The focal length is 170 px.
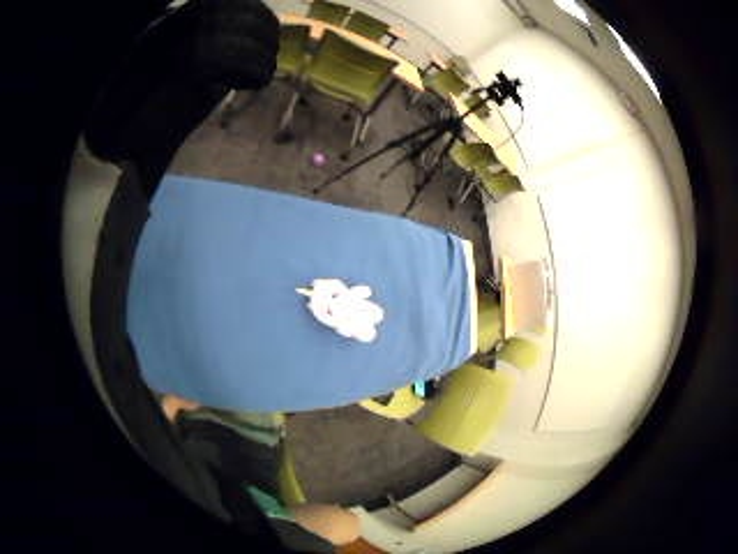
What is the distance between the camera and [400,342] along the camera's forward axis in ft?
1.43

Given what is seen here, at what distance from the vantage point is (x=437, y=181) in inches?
69.43

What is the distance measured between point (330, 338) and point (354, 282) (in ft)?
0.43

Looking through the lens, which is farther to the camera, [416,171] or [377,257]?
[416,171]

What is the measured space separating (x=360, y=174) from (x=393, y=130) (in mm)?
825

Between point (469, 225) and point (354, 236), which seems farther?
point (469, 225)

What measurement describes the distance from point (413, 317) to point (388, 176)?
1.30 meters

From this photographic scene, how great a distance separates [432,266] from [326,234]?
1.117 feet

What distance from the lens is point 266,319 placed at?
0.29 metres

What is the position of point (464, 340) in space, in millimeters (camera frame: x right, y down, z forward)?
(338, 278, 579)

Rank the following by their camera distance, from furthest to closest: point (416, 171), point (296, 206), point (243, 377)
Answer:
1. point (416, 171)
2. point (296, 206)
3. point (243, 377)

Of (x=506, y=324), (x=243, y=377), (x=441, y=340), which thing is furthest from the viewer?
(x=506, y=324)

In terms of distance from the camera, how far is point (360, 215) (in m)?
0.42

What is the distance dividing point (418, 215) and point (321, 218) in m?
1.32

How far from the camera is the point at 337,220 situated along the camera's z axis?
1.275 ft

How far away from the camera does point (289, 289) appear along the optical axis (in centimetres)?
32.0

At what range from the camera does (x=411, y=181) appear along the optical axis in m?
1.53

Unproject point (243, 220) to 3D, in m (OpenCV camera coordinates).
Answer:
(-0.254, -0.090, 0.279)

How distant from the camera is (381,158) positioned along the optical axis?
54.34 inches

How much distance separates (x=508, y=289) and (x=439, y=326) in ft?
2.46

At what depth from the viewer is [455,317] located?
570 mm

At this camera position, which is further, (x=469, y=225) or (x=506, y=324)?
(x=469, y=225)

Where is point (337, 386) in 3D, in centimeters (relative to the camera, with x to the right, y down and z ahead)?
(-8.3, 27.0, 33.7)
